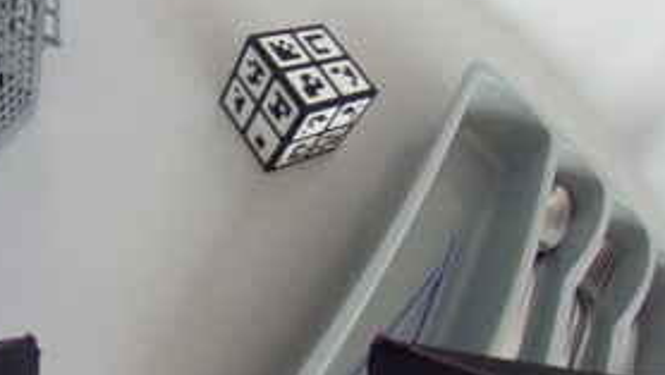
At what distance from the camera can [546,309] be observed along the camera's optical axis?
36.2 cm

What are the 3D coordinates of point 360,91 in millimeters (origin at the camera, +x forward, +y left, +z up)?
(318, -17, 56)

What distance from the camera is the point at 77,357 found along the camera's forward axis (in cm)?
22.2

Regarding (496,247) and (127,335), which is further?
(496,247)

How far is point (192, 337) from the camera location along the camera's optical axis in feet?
0.834

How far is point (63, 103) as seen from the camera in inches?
11.44

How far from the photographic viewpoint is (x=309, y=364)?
0.231 m

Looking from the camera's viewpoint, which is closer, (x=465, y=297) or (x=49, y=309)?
(x=49, y=309)

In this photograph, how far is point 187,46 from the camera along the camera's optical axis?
0.361 meters

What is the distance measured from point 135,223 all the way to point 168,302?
1.86 inches

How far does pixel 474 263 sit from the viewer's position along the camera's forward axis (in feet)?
1.195

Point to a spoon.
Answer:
[556,216]

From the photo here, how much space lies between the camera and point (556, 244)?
16.05 inches

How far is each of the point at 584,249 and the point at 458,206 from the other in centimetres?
10.5

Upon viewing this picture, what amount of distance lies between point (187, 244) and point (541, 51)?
1.795 feet

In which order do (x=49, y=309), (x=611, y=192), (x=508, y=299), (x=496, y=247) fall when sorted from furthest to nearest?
(x=611, y=192) > (x=496, y=247) > (x=508, y=299) > (x=49, y=309)

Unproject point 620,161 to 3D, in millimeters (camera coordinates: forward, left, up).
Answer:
(589, -350, 34)

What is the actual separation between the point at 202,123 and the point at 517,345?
0.836 feet
